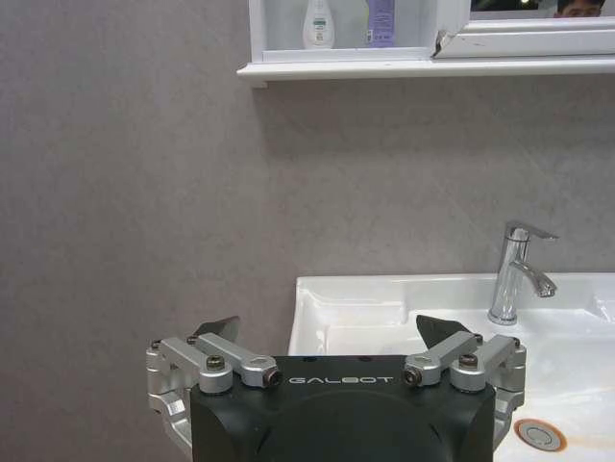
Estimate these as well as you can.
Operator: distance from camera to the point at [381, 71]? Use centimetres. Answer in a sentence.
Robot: The point at [381, 71] is at a depth of 56.5 centimetres.
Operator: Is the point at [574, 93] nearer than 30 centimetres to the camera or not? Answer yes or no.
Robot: no
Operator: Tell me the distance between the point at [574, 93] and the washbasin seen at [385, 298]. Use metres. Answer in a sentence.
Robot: distance from the point at [574, 93] to the washbasin seen at [385, 298] is roughly 0.508 metres
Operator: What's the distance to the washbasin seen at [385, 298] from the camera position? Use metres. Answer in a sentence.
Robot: The washbasin seen at [385, 298] sits 0.747 metres from the camera.
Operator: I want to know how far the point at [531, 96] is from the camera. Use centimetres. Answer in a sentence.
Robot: The distance between the lens and the point at [531, 96] is 68.3 centimetres.
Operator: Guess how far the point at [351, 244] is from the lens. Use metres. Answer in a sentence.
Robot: The distance between the lens and the point at [351, 244] is 0.763 metres.
